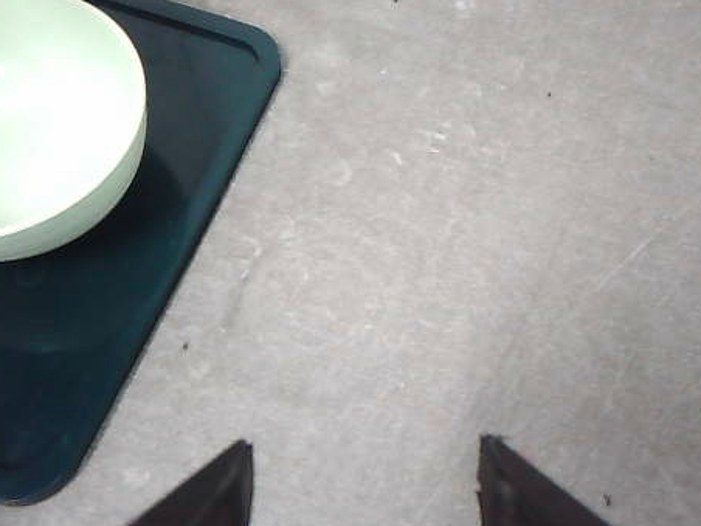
**Distance of the tray at (42, 340) from the lens? Round it.**
32 centimeters

**Length of the straight line joining point (549, 411) and point (683, 242)? Round it.**
12 centimeters

**Find out if point (639, 253) is farther than 20 centimeters from the camera
(Y/N)**
Y

**Is it more than 20 centimeters from the camera to point (509, 290)? (Y/N)**
Y

**Depth estimate for point (549, 411), please. Round it.**
31 centimeters

**What is the depth value of point (169, 297)? Round it.**
33 centimeters

**What distance separates the tray at (42, 340) from point (247, 128)? Round it.**
14 centimeters

**distance from camera to point (247, 128)? Round it.**
37 centimeters

